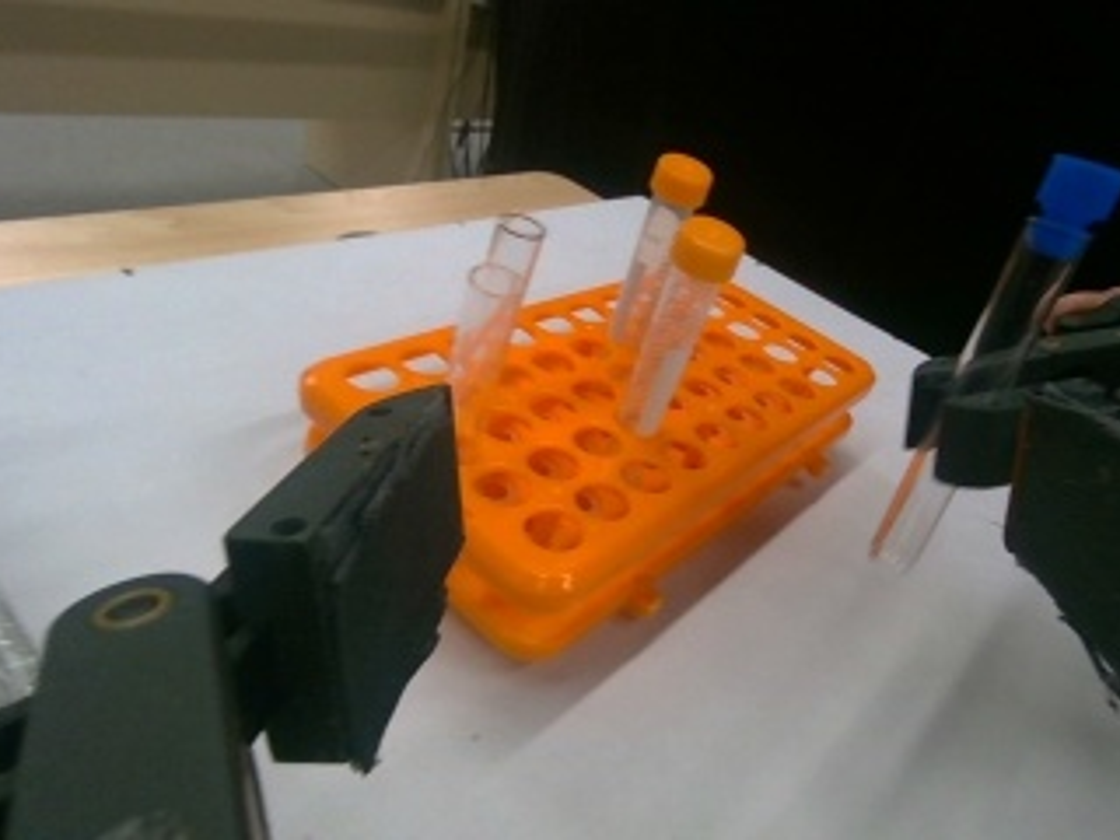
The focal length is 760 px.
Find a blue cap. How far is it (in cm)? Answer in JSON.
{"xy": [1083, 183], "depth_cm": 16.8}
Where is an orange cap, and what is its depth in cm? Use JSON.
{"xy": [705, 253], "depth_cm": 22.6}
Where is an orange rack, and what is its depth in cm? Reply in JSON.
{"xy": [593, 502], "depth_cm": 24.8}
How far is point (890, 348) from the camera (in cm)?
52.5
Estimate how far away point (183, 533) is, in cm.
24.6
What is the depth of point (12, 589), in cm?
21.4
